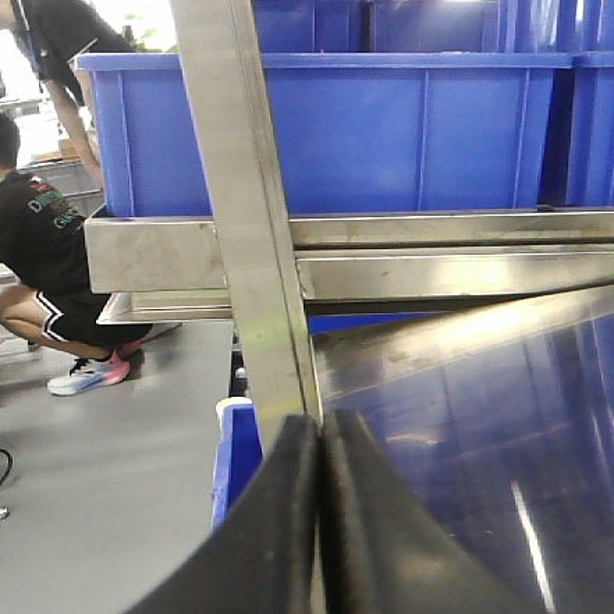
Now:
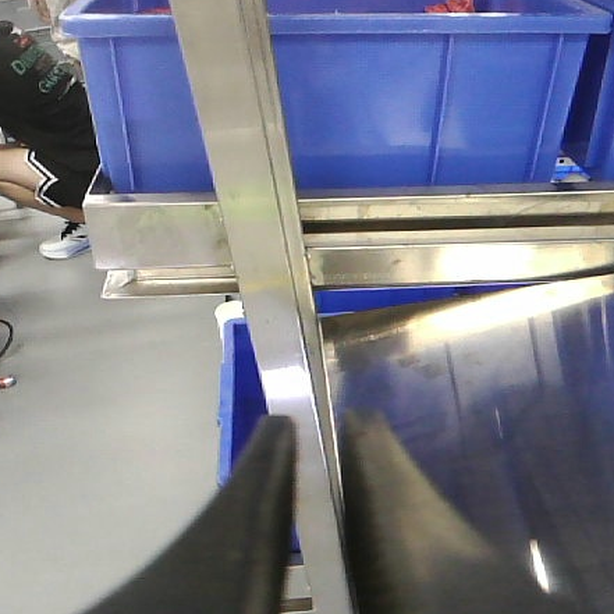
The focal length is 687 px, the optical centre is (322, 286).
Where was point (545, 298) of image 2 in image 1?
[533, 306]
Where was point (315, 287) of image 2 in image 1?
[306, 301]
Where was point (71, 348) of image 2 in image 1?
[70, 479]
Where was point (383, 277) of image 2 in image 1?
[373, 291]
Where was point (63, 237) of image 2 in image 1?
[71, 373]
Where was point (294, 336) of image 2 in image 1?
[285, 348]
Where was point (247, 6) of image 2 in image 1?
[239, 20]
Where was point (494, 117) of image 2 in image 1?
[474, 151]
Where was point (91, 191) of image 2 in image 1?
[93, 218]
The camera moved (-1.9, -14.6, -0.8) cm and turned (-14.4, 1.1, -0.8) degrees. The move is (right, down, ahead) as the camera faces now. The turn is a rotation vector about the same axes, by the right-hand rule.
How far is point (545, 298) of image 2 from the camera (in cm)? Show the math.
In image 1: (533, 306)
Lens distortion: small
Without the rotation = (533, 306) rotated by (14.4, -1.1, 0.8) degrees = (524, 134)
Disparity in y = 134 − 298 = -164 px
Pixels from centre = 134 − 286 = -152 px
Depth = (focal length × move down − pixels from centre × move ahead) ÷ disparity = (687 × (-14.6) − (-152) × (-0.8)) ÷ (-164) = (-10030.2 − 121.6) ÷ (-164) = -10151.8 ÷ (-164) = 61.9 cm
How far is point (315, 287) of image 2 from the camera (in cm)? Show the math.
In image 1: (306, 301)
Lens distortion: small
Without the rotation = (306, 301) rotated by (14.4, -1.1, 0.8) degrees = (293, 125)
Disparity in y = 125 − 287 = -162 px
Pixels from centre = 125 − 286 = -161 px
Depth = (focal length × move down − pixels from centre × move ahead) ÷ disparity = (687 × (-14.6) − (-161) × (-0.8)) ÷ (-162) = (-10030.2 − 128.8) ÷ (-162) = -10159 ÷ (-162) = 62.7 cm
